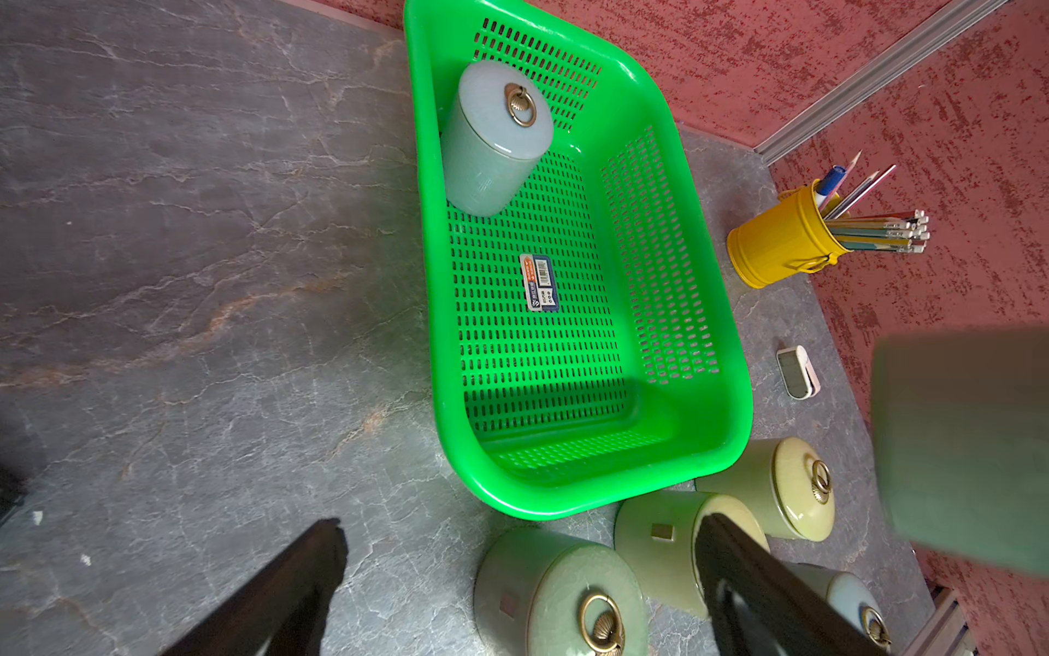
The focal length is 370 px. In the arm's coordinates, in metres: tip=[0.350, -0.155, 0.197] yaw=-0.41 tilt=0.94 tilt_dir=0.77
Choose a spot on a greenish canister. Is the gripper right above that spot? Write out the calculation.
Greenish canister: pixel (559, 599)
Spot straight below the gripper: (392, 503)
Gap right in the image ≈ 0.075 m
Gap up in the image ≈ -0.043 m
Image right, in the arm's axes = (cos(yaw), sin(yaw)) = (cos(-0.41), sin(-0.41)) = (0.917, -0.399)
Image up, in the arm's axes = (-sin(yaw), cos(yaw)) = (0.399, 0.917)
Move = gap right × image right + gap up × image up = 0.075 × (0.917, -0.399) + (-0.043) × (0.399, 0.917) = (0.052, -0.069) m
Goal = tip + move = (0.350, -0.155) + (0.052, -0.069) = (0.402, -0.224) m
Length of the move = √(0.052² + (-0.069)²) = 0.086 m
Lined up (within 0.02 m)? 0.086 ≥ 0.02, so no
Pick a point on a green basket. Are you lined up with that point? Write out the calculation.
Green basket: pixel (595, 402)
Spot straight below the gripper: (392, 503)
Gap right in the image ≈ 0.175 m
Gap up in the image ≈ 0.077 m
Image right, in the arm's axes = (cos(yaw), sin(yaw)) = (cos(-0.41), sin(-0.41)) = (0.917, -0.399)
Image up, in the arm's axes = (-sin(yaw), cos(yaw)) = (0.399, 0.917)
Move = gap right × image right + gap up × image up = 0.175 × (0.917, -0.399) + 0.077 × (0.399, 0.917) = (0.191, 0.001) m
Goal = tip + move = (0.350, -0.155) + (0.191, 0.001) = (0.541, -0.154) m
Length of the move = √(0.191² + 0.001²) = 0.191 m
Lined up (within 0.02 m)? 0.191 ≥ 0.02, so no
